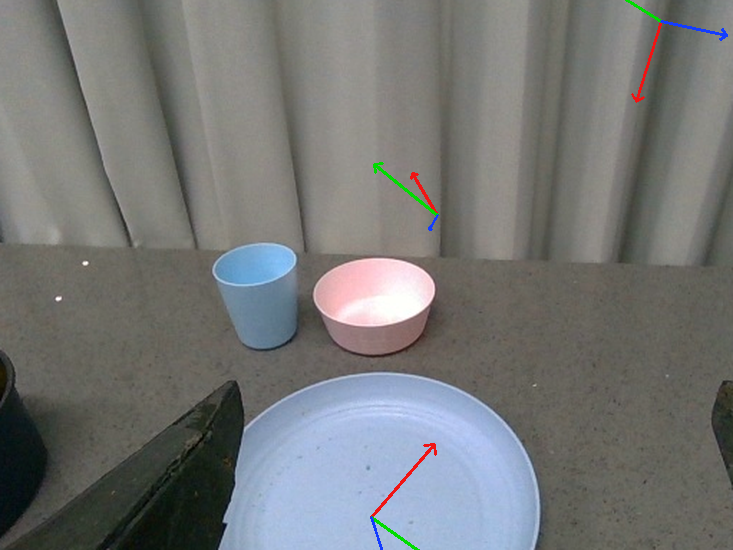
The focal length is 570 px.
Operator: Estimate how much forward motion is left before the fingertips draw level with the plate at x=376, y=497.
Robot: 19.0 cm more.
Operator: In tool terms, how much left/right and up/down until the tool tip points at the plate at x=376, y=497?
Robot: 3.9 cm left and 27.1 cm down, then it's aligned.
